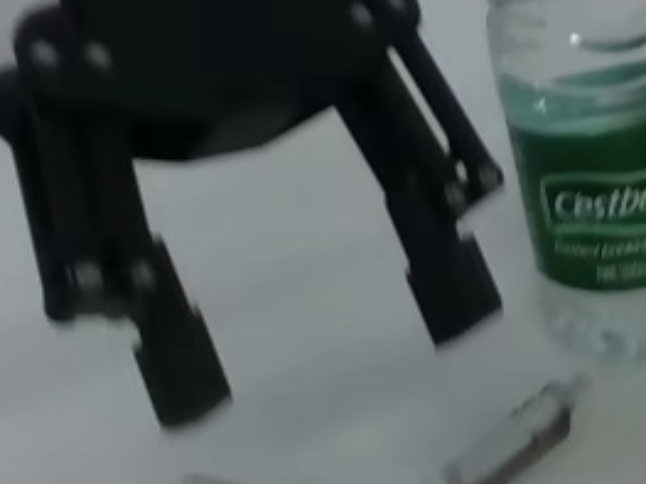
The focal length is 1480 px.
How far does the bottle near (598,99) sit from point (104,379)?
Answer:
roughly 8.4 in
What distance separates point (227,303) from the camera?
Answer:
roughly 21.8 in
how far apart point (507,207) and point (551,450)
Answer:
roughly 6.1 in
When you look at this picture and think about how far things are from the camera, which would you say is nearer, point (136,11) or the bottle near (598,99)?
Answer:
point (136,11)
